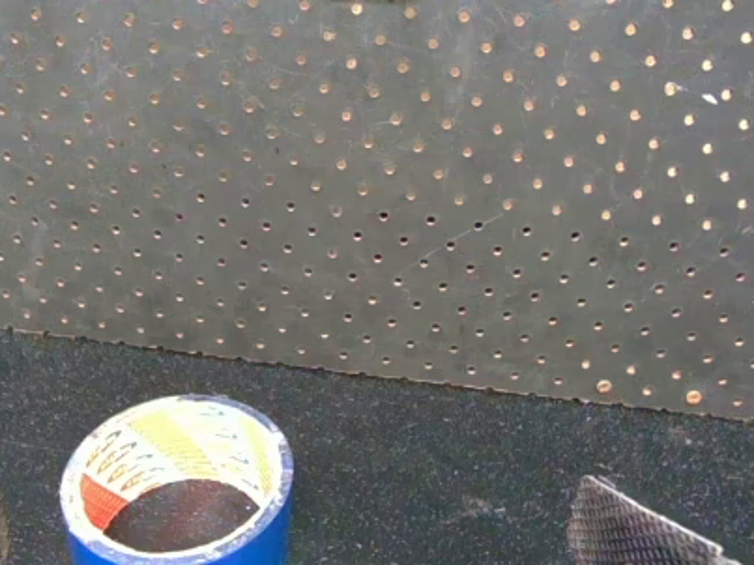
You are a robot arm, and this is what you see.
relative to the pegboard at <511, 180>, is the tape roll at <178, 472> down or up in the photo
Answer:
Down
Compared to the tape roll at <178, 472>, does the pegboard at <511, 180> lie to the left or the right in this wrist-camera image?
Answer:
Right
